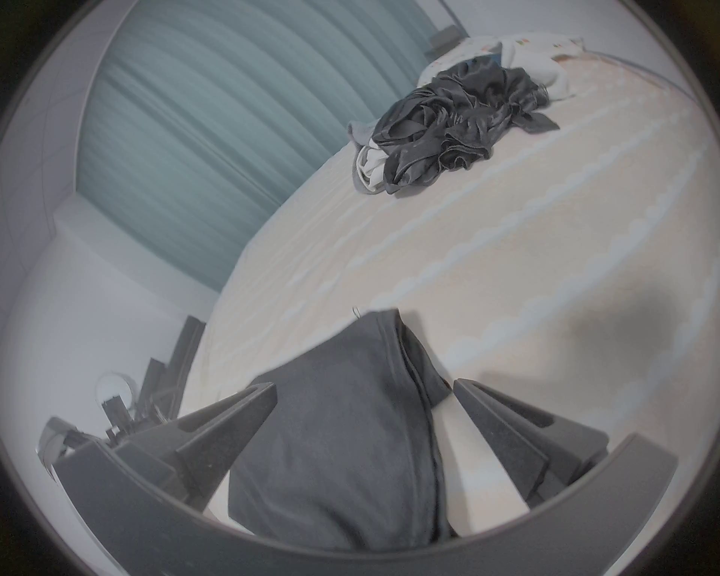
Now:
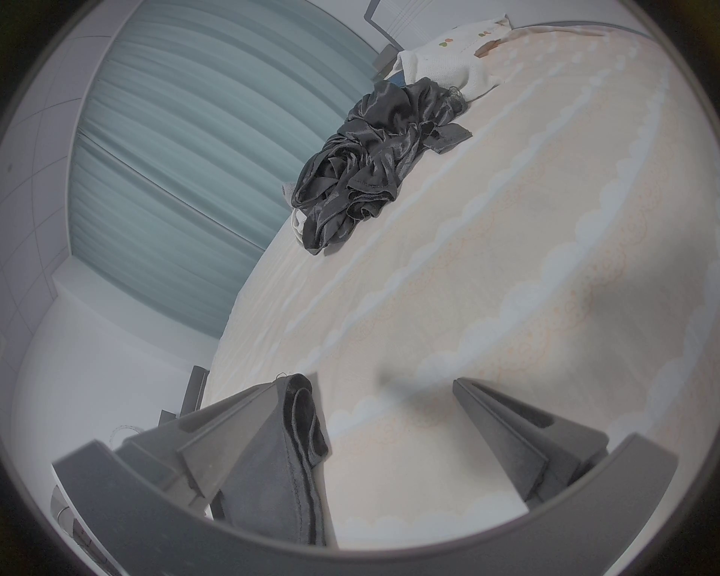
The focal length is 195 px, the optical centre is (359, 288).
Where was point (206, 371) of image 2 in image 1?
[201, 323]
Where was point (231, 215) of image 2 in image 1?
[252, 163]
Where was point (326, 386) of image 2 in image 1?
[432, 314]
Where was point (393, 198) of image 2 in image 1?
[487, 157]
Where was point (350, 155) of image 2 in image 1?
[441, 109]
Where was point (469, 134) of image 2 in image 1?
[557, 126]
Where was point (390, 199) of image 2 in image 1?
[484, 156]
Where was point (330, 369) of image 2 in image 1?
[437, 297]
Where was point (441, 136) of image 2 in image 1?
[534, 120]
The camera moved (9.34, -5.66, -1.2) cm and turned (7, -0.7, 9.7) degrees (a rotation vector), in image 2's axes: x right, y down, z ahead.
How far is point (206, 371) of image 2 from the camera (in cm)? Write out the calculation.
Same point in image 1: (201, 323)
Lens distortion: too large to triangulate
Depth by eye ~ 187.8 cm
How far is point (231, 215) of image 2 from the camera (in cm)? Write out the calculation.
Same point in image 1: (252, 163)
Lens distortion: too large to triangulate
Depth by eye ~ 132.8 cm
